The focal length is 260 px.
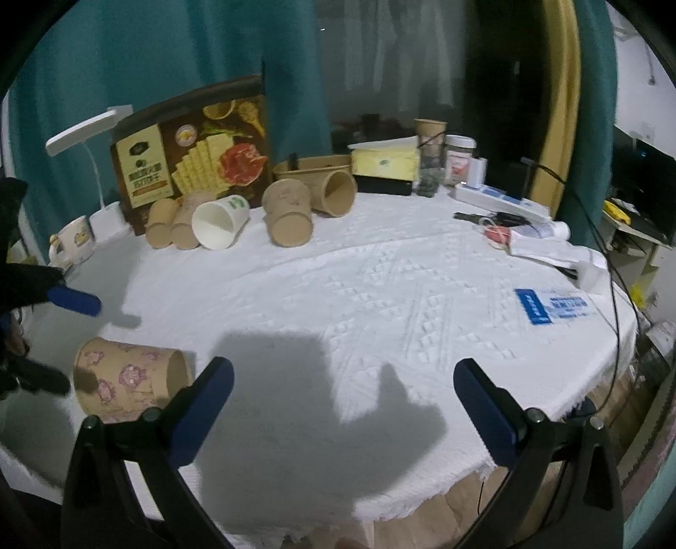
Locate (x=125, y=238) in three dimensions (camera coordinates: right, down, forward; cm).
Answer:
(-48.4, -9.9, 42.5)

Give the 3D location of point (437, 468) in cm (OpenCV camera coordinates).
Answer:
(6.1, 11.9, 12.5)

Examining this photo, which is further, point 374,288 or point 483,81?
point 483,81

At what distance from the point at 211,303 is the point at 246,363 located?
0.321 feet

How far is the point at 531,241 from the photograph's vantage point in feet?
0.955

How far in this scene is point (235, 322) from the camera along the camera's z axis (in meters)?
0.235

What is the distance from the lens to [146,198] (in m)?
0.390

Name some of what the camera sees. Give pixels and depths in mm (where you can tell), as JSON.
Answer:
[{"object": "blue card", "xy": [554, 306], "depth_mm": 216}, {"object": "power strip", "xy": [499, 199], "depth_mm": 387}, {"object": "food box", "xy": [194, 152], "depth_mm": 370}, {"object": "desk lamp", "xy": [85, 131]}]

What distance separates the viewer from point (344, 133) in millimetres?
933

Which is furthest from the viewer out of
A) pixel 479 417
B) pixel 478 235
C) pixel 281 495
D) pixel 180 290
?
pixel 478 235

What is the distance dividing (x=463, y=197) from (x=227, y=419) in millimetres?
493

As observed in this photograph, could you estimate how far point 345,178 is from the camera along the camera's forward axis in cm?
39.0

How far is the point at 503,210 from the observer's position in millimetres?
384

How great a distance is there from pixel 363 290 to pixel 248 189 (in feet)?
1.058

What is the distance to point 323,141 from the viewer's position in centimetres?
51.3

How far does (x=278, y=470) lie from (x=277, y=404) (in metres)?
0.051

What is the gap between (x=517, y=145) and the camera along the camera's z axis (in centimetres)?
71.6

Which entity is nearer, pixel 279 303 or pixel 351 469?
pixel 351 469
